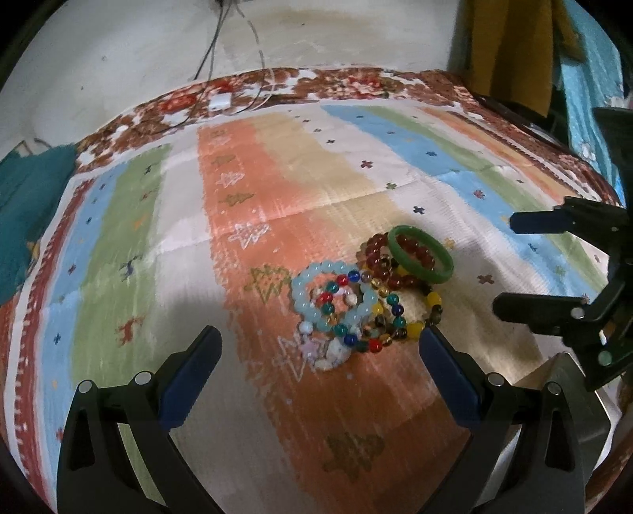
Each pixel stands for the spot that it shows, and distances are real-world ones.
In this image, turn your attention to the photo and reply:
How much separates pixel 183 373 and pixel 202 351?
0.018 metres

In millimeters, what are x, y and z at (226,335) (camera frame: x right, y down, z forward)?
(-71, 56, 169)

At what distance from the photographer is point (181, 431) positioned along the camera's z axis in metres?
0.115

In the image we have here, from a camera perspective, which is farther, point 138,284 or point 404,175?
point 404,175

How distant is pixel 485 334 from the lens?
0.166m

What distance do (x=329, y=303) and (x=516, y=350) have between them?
17.5 centimetres

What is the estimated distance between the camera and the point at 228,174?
0.324 metres

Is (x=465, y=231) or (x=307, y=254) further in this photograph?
(x=465, y=231)

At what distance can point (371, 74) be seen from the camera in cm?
75.0

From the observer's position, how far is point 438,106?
711 mm

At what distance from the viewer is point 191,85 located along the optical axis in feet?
1.979

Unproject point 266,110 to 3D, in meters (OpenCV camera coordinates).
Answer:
(-0.140, -0.387, 0.527)

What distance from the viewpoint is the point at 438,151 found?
0.394 meters

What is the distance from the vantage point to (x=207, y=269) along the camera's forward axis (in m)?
0.209

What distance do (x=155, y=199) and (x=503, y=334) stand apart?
0.450 metres

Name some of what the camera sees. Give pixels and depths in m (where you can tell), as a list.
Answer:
- striped cloth [276,190]: 0.293 m
- multicoloured bead bracelet [371,344]
- yellow-and-dark bead bracelet [431,300]
- dark red bead bracelet [385,261]
- green bangle [419,252]
- pale blue bead bracelet [300,295]

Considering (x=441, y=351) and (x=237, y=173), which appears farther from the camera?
(x=237, y=173)

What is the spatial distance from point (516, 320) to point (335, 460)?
0.131m
